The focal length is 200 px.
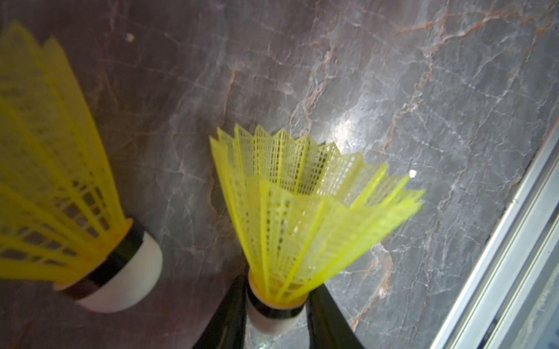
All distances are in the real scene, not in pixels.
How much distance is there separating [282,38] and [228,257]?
0.326 feet

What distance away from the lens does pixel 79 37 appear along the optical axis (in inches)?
2.93

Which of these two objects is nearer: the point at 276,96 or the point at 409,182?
the point at 276,96

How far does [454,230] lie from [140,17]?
195 mm

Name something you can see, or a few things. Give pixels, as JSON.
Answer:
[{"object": "shuttlecock", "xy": [302, 217]}]

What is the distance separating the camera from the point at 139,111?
8.1 centimetres

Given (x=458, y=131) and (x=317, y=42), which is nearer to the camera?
(x=317, y=42)

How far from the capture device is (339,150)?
0.331 feet

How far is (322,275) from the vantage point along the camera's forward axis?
6.8cm

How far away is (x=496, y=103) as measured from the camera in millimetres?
118

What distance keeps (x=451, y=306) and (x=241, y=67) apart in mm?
188

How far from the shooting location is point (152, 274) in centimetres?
7.7

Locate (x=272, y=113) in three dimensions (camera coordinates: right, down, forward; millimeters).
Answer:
(-2, -26, 92)

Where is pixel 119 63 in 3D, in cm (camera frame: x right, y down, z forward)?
(-6.2, -4.1, 7.8)

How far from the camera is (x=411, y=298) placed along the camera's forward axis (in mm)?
123

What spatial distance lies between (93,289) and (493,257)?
0.715 ft

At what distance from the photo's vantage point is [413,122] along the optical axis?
10.8 cm
